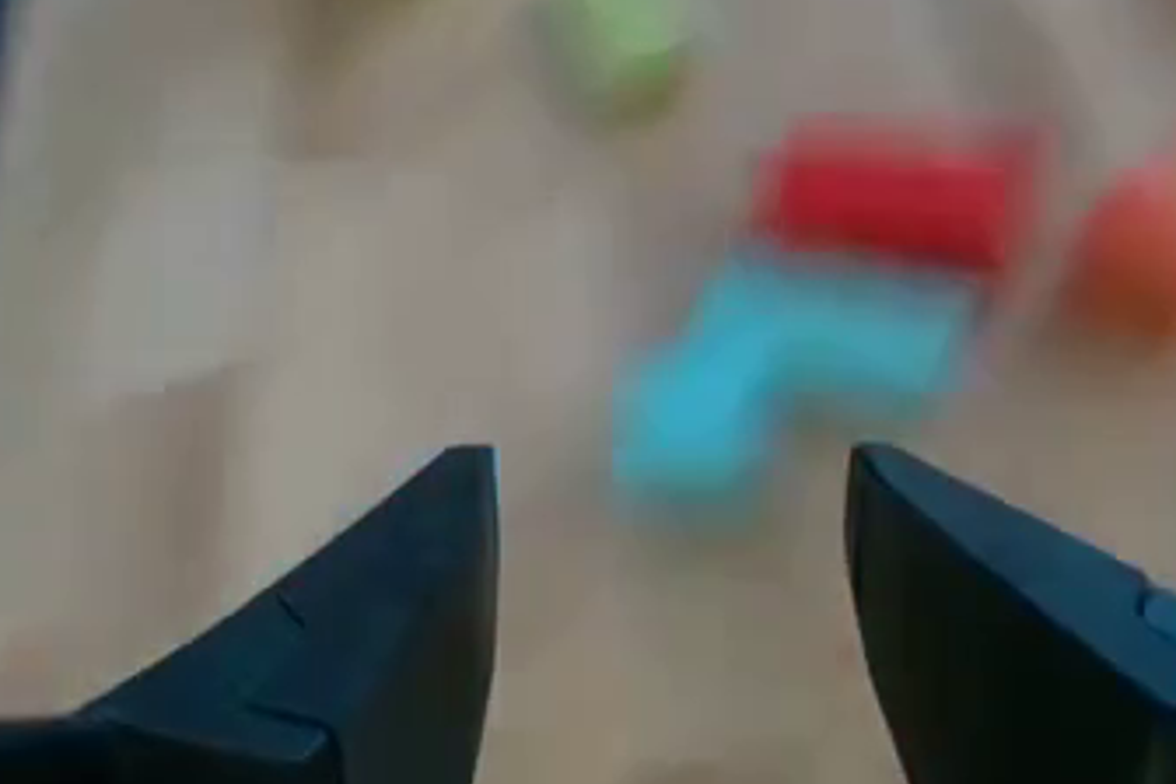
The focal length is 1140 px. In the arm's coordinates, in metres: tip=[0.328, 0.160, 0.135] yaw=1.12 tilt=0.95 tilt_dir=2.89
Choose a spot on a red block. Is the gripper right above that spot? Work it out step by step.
Red block: at (880, 190)
Spot straight below the gripper: (821, 761)
Offset right in the picture ≈ 0.028 m
Offset up in the picture ≈ 0.118 m
Picture right, in the arm's axes = (cos(yaw), sin(yaw)) = (cos(1.12), sin(1.12)) = (0.436, 0.900)
Picture up, in the arm's axes = (-sin(yaw), cos(yaw)) = (-0.900, 0.436)
Move = offset right × picture right + offset up × picture up = 0.028 × (0.436, 0.900) + 0.118 × (-0.900, 0.436) = (-0.094, 0.077) m
New position = tip + move = (0.328, 0.160) + (-0.094, 0.077) = (0.234, 0.237) m
Length of the move = √((-0.094)² + 0.077²) = 0.122 m
Lined up (within 0.02 m)? 0.122 ≥ 0.02, so no
